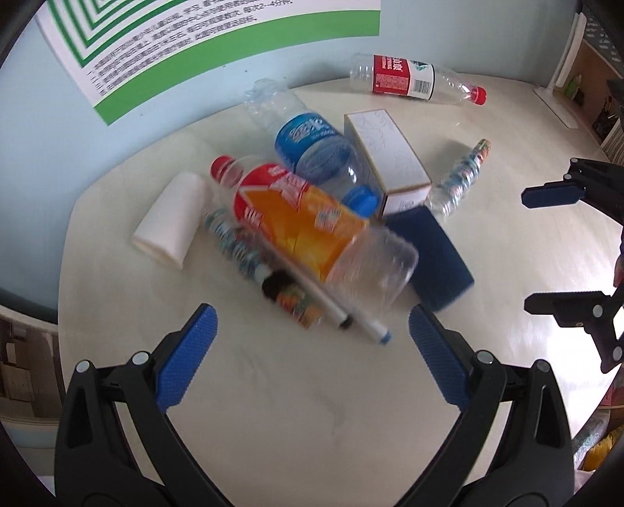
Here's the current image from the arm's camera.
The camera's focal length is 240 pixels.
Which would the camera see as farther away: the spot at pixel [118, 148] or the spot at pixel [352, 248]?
the spot at pixel [118, 148]

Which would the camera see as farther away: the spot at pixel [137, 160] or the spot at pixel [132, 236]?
the spot at pixel [137, 160]

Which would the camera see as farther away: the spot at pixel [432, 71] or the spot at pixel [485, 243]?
the spot at pixel [432, 71]

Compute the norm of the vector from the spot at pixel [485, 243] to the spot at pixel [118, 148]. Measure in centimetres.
around 56.0 centimeters

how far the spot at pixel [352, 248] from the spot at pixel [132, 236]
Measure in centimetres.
around 27.7 centimeters

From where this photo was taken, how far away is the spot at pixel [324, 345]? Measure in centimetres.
around 18.1 centimeters

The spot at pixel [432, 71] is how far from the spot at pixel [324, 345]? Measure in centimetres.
around 38.5 centimeters

